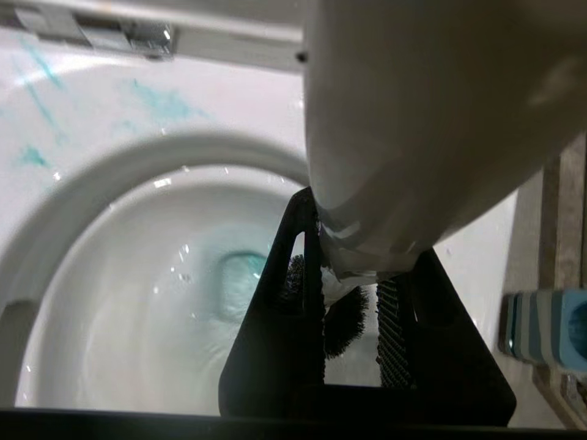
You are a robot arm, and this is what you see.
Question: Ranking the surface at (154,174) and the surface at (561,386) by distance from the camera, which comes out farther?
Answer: surface at (561,386)

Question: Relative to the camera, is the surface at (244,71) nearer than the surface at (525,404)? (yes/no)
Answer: yes

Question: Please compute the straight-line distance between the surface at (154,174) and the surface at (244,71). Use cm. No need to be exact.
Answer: 10

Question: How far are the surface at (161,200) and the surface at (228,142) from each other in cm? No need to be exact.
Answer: 9

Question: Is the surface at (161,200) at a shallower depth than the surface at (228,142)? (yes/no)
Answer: no

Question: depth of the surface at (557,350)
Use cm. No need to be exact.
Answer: 50

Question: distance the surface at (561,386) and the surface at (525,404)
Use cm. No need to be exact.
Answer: 7

